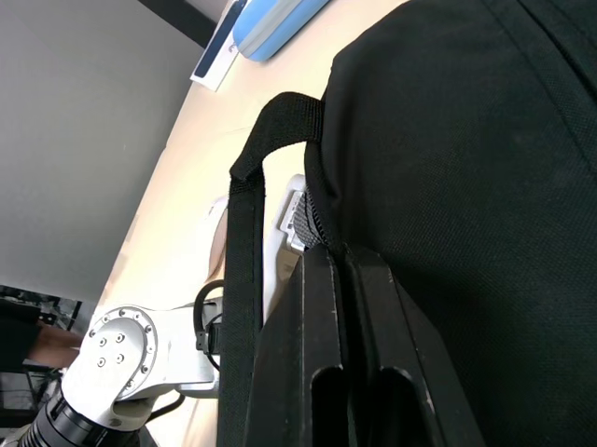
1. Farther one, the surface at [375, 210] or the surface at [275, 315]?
the surface at [375, 210]
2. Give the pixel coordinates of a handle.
[247, 233]
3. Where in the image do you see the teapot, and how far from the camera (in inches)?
not in view
